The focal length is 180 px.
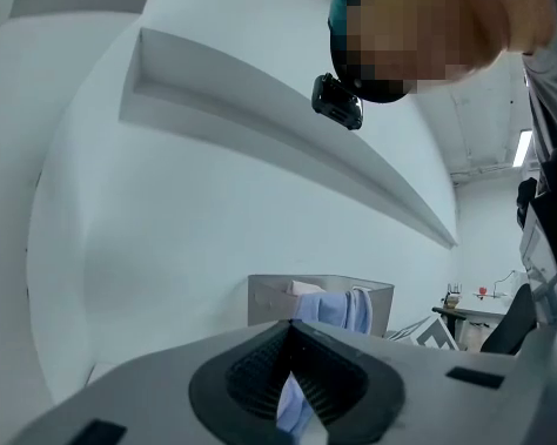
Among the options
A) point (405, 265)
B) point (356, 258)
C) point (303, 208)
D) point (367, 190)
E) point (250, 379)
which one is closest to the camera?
point (250, 379)

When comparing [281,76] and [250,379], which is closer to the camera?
[250,379]

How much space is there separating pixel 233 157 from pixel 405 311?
160.9 centimetres

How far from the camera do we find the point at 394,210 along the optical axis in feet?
3.360

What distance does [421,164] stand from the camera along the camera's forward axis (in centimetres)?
95.8

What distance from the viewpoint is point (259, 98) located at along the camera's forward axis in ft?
1.431

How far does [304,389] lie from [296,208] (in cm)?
51.4

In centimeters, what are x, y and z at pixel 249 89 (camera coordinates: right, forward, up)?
(-7.7, 40.7, 34.8)

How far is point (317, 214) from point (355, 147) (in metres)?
0.292

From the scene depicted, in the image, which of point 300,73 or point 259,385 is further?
point 300,73

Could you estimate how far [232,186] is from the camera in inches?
18.01

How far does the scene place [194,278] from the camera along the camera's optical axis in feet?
1.251

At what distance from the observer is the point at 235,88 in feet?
1.328

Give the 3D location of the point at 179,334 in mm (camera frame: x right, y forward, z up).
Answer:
(-235, 339, -256)

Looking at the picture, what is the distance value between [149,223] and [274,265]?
33.9cm

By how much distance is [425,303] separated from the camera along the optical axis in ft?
5.122

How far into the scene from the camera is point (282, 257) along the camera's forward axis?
523 millimetres

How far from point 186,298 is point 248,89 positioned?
0.541m

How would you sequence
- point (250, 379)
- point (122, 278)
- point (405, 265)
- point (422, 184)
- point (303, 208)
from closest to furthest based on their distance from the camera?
point (250, 379)
point (122, 278)
point (303, 208)
point (422, 184)
point (405, 265)

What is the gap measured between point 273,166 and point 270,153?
1.67 inches

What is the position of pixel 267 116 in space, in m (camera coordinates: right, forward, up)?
(-0.036, 0.512, 0.329)

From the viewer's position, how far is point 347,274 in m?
0.697

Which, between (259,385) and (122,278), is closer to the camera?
(259,385)
